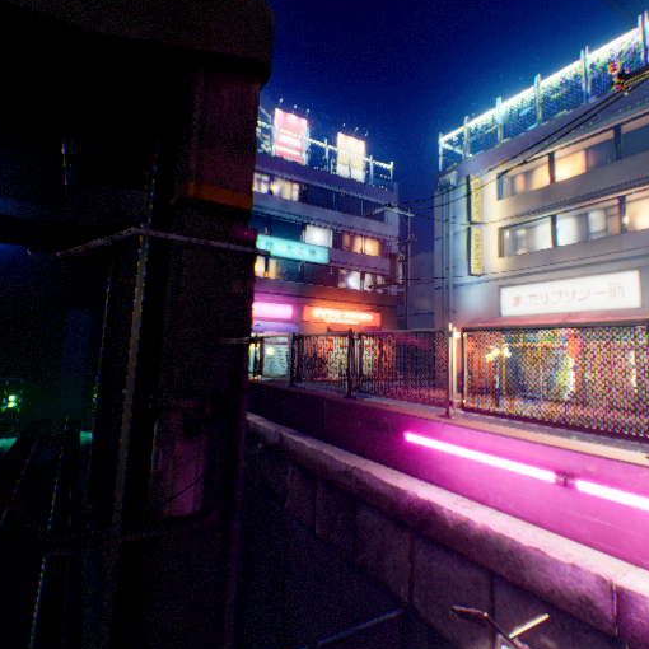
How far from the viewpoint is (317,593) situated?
280 inches

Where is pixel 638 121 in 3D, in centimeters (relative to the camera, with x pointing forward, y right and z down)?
(1511, 1258, -815)

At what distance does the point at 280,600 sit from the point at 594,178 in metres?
18.2

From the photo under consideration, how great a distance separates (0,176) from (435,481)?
18.1m

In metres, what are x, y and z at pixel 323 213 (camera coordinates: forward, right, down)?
(30.80, 0.00, -8.65)

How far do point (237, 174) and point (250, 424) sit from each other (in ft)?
18.4

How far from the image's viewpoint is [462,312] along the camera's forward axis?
21763 mm

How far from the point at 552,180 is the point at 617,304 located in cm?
699

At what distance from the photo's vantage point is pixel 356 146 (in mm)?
34873

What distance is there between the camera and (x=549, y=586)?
11.4 ft

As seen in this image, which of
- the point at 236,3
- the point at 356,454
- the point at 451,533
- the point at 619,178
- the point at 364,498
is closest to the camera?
the point at 451,533

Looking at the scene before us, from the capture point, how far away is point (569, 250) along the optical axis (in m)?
16.8

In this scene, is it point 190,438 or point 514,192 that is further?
point 514,192

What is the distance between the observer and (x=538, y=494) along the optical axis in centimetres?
412

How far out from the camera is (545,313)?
17891 millimetres

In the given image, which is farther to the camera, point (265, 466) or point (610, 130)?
point (610, 130)

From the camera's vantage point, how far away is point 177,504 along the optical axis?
6037 mm

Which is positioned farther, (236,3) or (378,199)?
(378,199)

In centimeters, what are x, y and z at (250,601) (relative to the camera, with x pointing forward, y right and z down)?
(959, -162, 608)

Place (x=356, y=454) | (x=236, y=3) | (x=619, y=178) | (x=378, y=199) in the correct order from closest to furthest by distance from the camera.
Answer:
(x=356, y=454)
(x=236, y=3)
(x=619, y=178)
(x=378, y=199)

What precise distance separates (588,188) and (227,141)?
605 inches

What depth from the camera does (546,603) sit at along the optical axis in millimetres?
3668

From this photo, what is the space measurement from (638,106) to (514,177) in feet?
20.4
